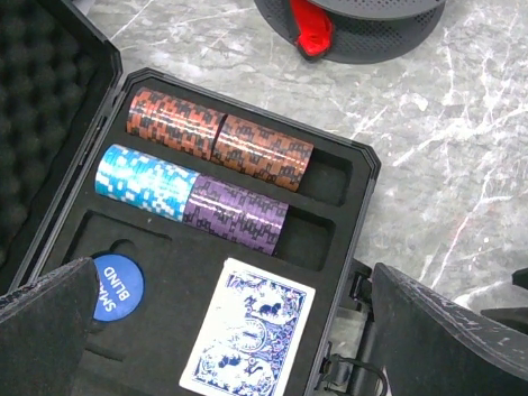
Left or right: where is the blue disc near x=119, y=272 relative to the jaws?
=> Left, I think.
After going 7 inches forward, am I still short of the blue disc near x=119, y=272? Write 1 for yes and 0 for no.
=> 0
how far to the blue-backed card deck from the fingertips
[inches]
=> About 7.4 inches.
